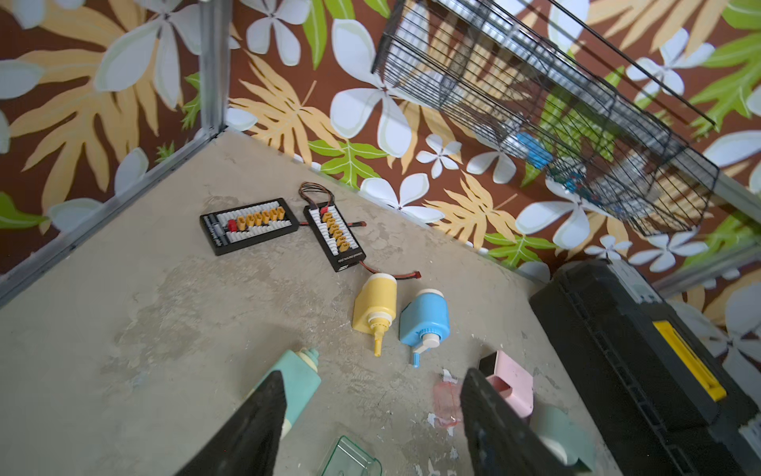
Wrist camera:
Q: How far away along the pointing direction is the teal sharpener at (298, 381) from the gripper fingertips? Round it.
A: 5 inches
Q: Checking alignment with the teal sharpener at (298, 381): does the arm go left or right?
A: Left
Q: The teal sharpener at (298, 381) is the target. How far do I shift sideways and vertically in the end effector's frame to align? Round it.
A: Left: 3 inches and down: 7 inches
